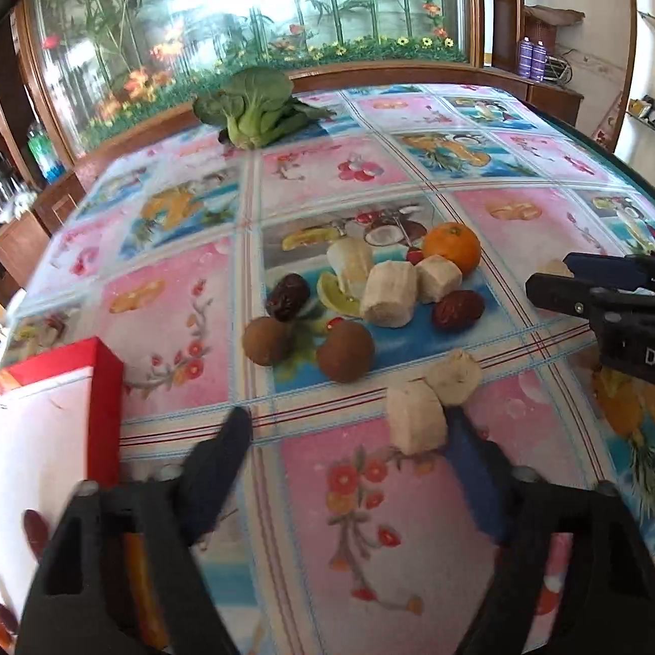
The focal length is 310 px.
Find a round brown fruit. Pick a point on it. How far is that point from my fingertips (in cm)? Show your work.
Where the fingertips would meet: pixel (345, 413), depth ≈ 13.1 cm
Round brown fruit: pixel (344, 357), depth ≈ 12.3 cm
Forward = object depth - fingertip depth = 12.3 - 13.1 = -0.8 cm
Right of the fingertips ≈ 0.0 cm
Down from the fingertips ≈ -2.5 cm
Straight-line distance = sqrt(forward^2 + right^2 + down^2) = sqrt((-0.8)^2 + 0.0^2 + (-2.5)^2) = 2.6 cm
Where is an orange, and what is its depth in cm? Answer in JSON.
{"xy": [454, 242], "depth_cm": 14.4}
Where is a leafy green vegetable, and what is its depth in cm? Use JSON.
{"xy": [255, 105], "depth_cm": 26.4}
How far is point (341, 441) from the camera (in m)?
0.120
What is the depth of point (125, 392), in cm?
14.0
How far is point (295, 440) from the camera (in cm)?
12.1
